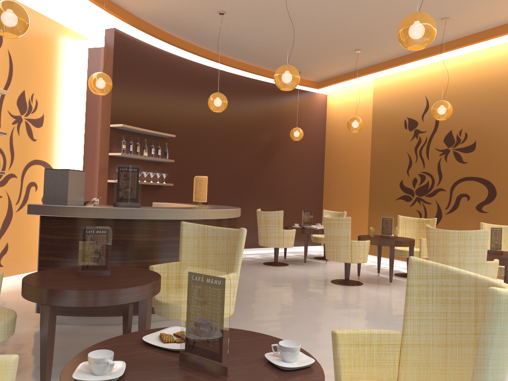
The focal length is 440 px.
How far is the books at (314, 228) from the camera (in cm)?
839.9
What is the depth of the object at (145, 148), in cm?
742.8
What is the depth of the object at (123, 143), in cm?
696.9
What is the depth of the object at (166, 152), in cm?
784.3
